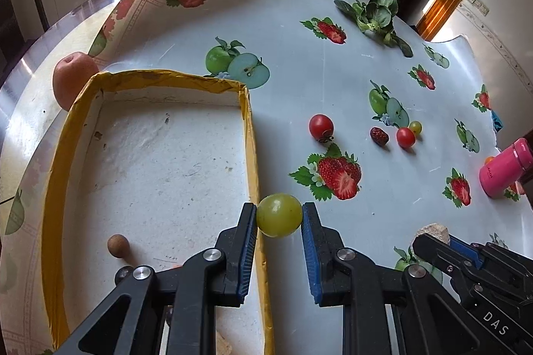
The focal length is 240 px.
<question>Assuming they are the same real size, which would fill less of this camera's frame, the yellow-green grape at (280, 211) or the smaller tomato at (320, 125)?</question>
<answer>the smaller tomato</answer>
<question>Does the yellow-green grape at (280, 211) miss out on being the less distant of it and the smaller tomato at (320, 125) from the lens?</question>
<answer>no</answer>
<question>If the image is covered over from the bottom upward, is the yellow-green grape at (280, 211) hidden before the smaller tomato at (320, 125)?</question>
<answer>yes</answer>
